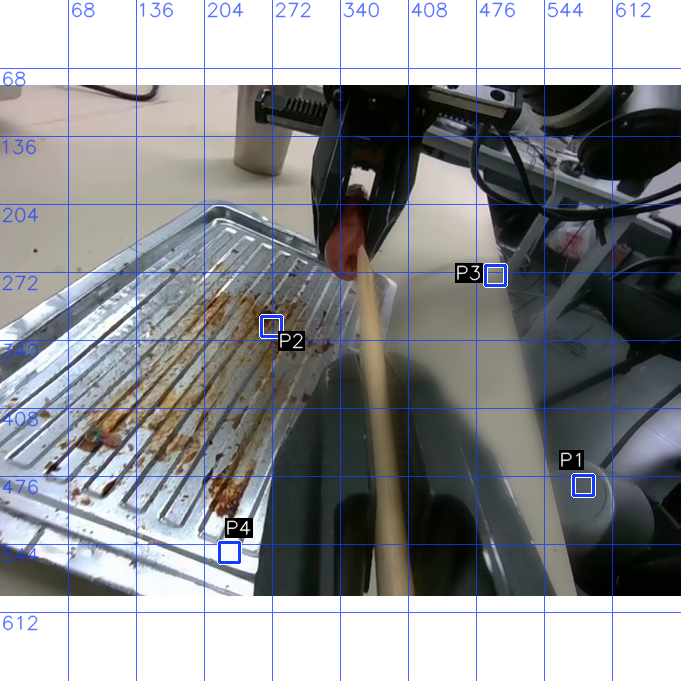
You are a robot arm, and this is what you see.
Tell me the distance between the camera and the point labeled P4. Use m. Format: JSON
{"answer_m": 0.131}
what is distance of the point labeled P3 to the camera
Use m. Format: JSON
{"answer_m": 0.379}
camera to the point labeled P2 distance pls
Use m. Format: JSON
{"answer_m": 0.222}
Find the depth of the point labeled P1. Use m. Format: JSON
{"answer_m": 0.355}
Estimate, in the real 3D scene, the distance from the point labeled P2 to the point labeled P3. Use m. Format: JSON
{"answer_m": 0.244}
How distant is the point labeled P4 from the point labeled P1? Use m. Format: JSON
{"answer_m": 0.337}
